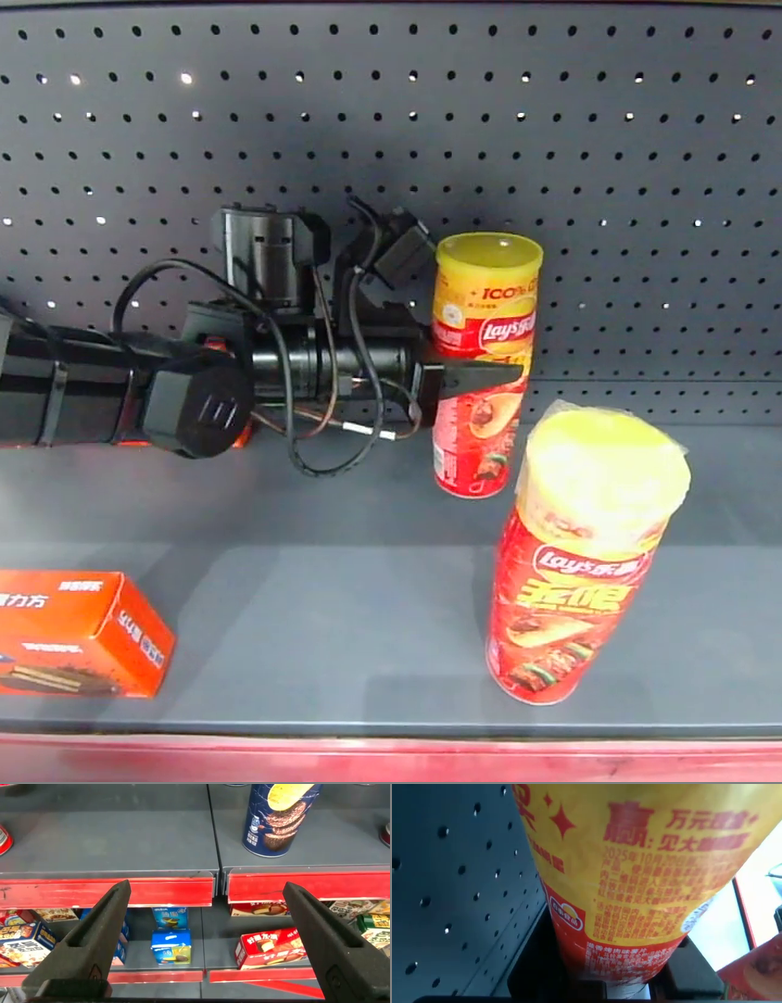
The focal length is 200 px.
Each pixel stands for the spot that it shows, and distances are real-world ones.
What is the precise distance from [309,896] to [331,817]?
0.993ft

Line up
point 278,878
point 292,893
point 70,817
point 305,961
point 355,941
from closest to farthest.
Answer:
point 355,941 < point 292,893 < point 278,878 < point 70,817 < point 305,961

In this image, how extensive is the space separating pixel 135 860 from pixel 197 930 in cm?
44.3

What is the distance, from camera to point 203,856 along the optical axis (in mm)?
273

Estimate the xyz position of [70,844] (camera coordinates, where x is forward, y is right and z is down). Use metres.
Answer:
(0.286, -0.178, -0.071)

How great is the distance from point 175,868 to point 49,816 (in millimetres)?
244

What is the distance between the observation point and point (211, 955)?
61.9cm

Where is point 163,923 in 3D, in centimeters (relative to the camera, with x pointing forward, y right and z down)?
(61.8, -9.6, 9.3)

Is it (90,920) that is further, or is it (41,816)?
(41,816)

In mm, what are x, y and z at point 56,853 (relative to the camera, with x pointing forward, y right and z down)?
(275, -191, -56)

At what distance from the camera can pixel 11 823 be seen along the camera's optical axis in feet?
1.027

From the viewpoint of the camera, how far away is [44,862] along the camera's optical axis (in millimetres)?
263

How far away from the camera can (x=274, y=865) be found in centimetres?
26.1

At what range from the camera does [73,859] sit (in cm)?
26.8

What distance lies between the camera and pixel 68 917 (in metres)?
0.663

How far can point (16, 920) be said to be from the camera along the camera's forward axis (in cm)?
57.7

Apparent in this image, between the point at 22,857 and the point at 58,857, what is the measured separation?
0.047 meters

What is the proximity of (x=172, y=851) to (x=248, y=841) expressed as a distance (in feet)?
0.346

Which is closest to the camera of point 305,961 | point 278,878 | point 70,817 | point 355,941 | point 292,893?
point 355,941

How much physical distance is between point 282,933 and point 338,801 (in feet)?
1.071

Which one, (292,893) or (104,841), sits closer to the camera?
(292,893)

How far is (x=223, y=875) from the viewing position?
0.860 ft

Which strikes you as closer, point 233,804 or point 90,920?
point 90,920
